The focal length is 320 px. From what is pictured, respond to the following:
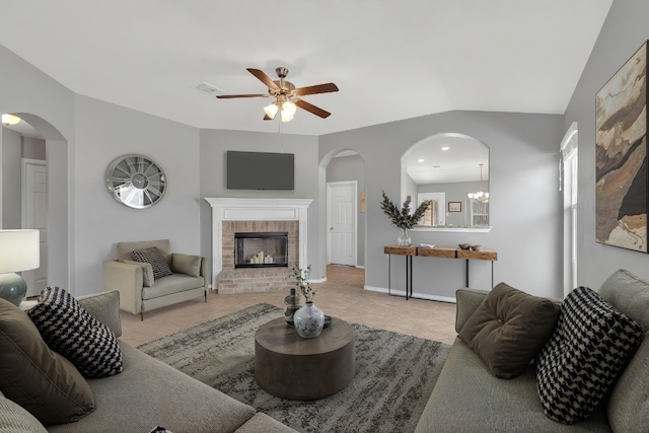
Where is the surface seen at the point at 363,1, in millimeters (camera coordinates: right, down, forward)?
(262, -1441, 2160)

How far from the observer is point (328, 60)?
115 inches

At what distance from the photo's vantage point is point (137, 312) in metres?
3.38

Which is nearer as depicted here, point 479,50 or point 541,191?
point 479,50

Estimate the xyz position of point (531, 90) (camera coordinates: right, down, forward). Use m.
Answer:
(2.10, -1.27, 3.27)

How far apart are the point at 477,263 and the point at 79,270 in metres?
4.84

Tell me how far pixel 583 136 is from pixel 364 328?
8.51 ft

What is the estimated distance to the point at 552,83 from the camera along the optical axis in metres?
3.07

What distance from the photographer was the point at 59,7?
229 cm

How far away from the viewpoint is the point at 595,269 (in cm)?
241

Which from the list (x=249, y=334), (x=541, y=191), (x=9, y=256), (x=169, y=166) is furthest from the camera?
(x=169, y=166)

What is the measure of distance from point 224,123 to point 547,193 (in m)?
4.40

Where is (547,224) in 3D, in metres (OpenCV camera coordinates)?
(2.63, 0.10, 3.81)

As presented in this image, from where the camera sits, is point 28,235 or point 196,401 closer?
point 196,401

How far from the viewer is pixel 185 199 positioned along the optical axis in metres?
4.86

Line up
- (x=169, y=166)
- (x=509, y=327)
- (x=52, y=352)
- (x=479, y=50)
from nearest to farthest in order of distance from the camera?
1. (x=52, y=352)
2. (x=509, y=327)
3. (x=479, y=50)
4. (x=169, y=166)

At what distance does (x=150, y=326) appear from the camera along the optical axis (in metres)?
3.37

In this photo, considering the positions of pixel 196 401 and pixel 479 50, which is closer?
pixel 196 401

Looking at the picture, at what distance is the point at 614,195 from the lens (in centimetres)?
196

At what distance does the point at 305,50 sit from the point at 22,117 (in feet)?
9.07

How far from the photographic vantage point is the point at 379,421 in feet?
6.02

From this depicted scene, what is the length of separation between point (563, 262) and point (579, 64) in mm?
2165

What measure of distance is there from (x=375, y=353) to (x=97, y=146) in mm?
3920
